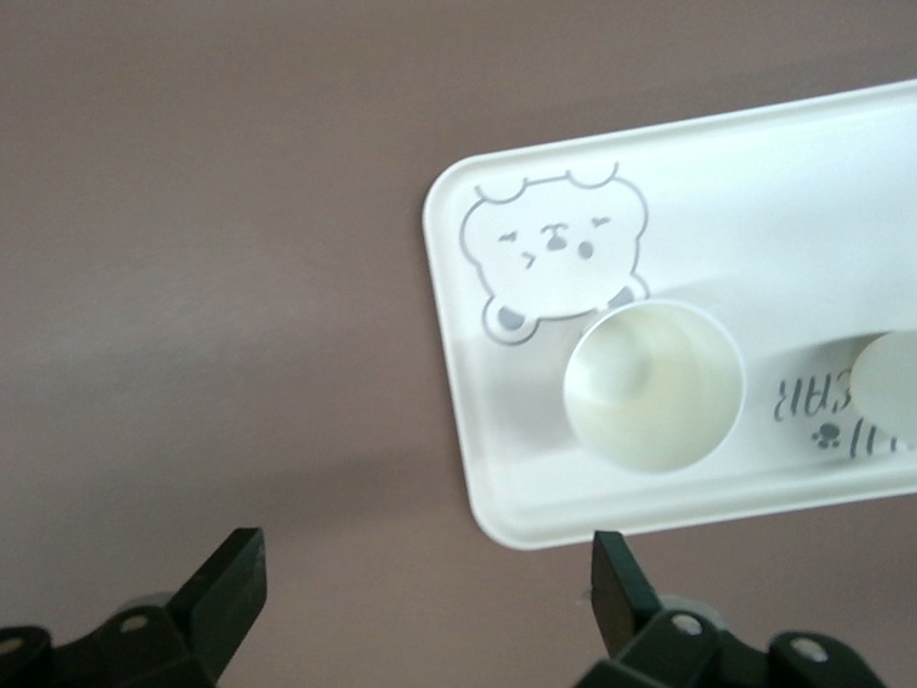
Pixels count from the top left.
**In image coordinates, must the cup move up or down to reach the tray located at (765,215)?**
up

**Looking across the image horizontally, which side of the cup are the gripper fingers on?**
left

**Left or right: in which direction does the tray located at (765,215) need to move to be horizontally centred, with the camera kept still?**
left

